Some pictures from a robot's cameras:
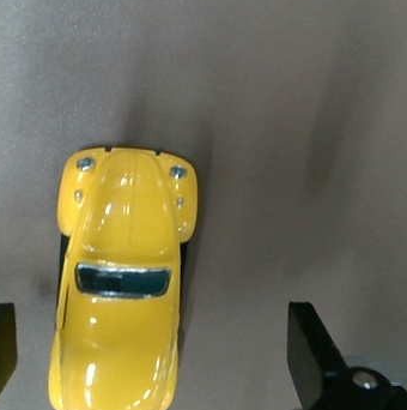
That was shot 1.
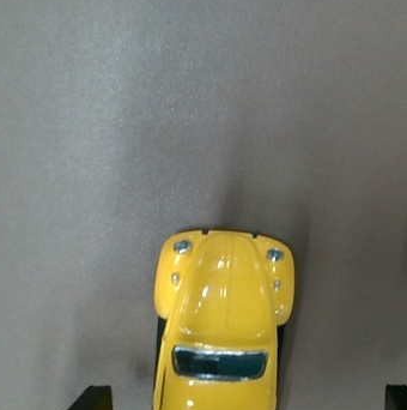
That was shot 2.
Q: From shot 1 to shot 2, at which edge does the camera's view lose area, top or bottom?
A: bottom
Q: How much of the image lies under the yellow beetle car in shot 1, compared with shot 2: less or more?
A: more
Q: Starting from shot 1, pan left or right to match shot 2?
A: left
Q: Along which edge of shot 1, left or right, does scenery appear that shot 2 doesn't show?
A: right
